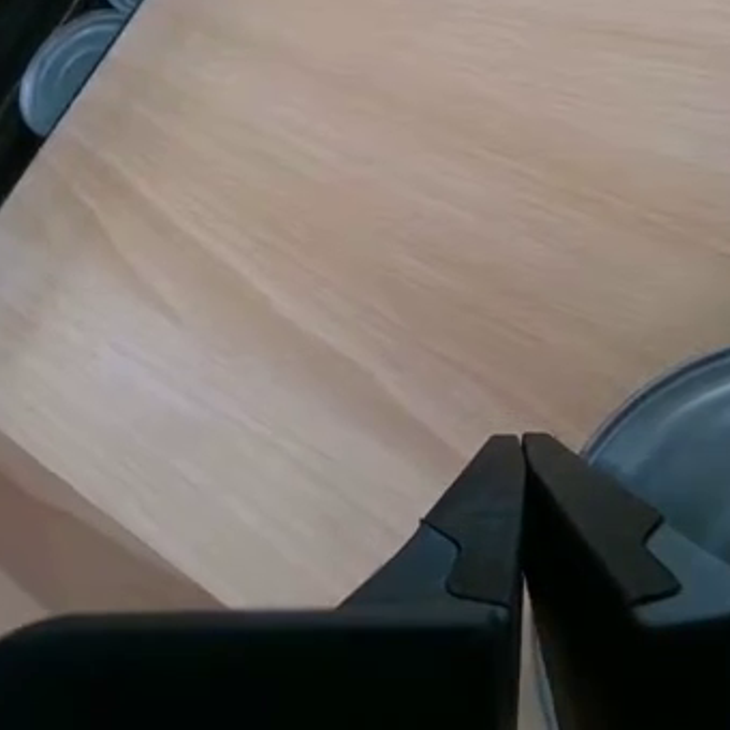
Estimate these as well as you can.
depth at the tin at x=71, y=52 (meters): 0.42
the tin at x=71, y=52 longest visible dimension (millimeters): 79
